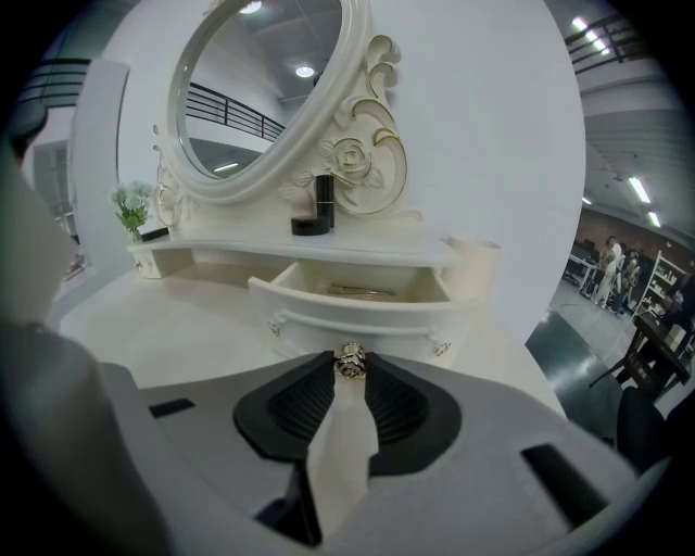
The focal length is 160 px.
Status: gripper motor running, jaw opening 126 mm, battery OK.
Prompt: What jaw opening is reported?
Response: The reported jaw opening is 126 mm.

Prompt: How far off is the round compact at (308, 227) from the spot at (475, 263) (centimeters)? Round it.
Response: About 21 cm.

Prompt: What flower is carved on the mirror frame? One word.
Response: Rose

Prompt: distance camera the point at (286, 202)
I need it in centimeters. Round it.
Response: The depth is 26 cm.

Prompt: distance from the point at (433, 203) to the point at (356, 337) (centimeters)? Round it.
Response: 25 cm or so.

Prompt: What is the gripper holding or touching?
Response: An ornate metallic drawer knob

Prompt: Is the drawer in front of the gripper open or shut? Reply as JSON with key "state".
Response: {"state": "open"}

